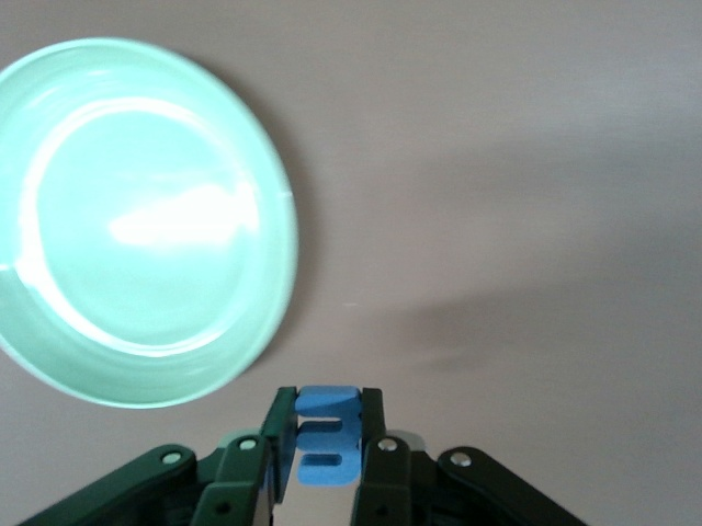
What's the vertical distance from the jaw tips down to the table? 89 millimetres
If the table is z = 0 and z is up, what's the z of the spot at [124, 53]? 25 millimetres
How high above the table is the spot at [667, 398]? 0 millimetres
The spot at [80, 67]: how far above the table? 17 millimetres
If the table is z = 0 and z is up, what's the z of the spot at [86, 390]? 23 millimetres
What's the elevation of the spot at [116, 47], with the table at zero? 28 millimetres
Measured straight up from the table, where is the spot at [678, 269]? 0 millimetres
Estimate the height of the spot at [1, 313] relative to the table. 19 millimetres
